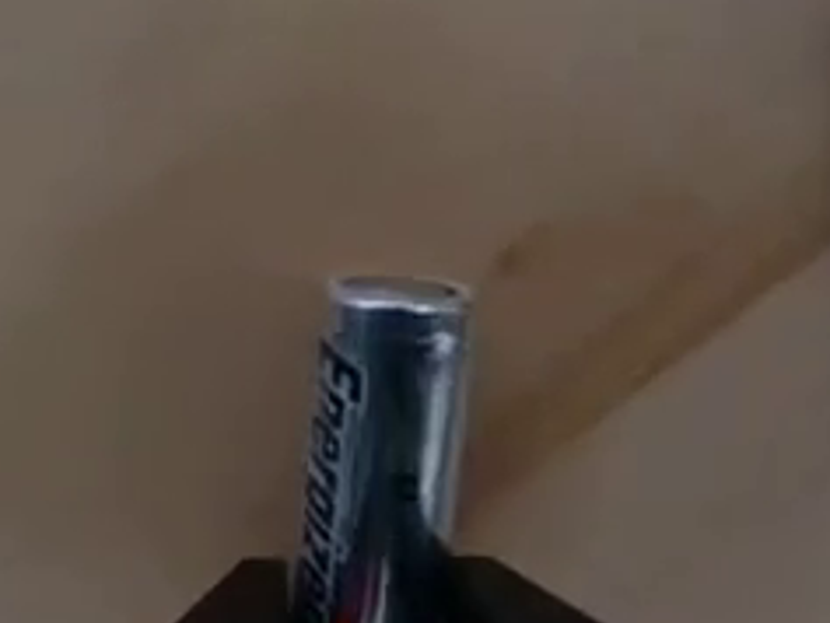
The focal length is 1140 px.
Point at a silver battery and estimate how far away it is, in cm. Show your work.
Location: (372, 586)
Opposite edges: (304, 534), (446, 551)
Size in the image = √((446 − 304)² + (551 − 534)²) = 143 px
True size ≈ 1.2 cm
Distance = focal length × true size ÷ size in the image = 1140 × 1.2 ÷ 143 = 9.6 cm
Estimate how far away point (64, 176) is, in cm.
10.2
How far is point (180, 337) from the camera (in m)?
0.107
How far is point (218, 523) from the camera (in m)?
0.113
